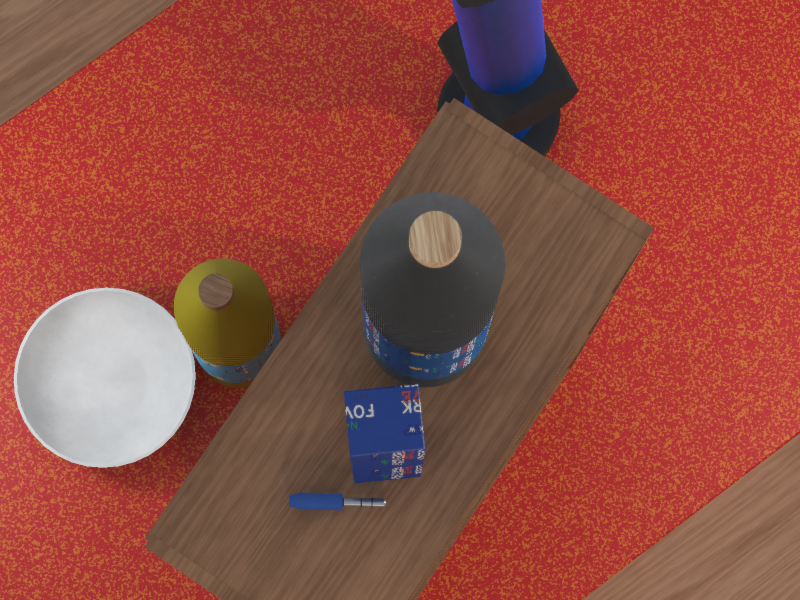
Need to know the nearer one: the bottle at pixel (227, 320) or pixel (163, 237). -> The bottle at pixel (227, 320)
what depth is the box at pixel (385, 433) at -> 1.33 meters
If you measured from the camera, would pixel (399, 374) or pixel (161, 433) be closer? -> Pixel (399, 374)
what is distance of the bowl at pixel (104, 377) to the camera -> 2.18 meters
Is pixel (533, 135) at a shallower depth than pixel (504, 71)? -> Nope
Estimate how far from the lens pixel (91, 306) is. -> 2.16 meters
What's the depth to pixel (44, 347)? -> 2.16 meters
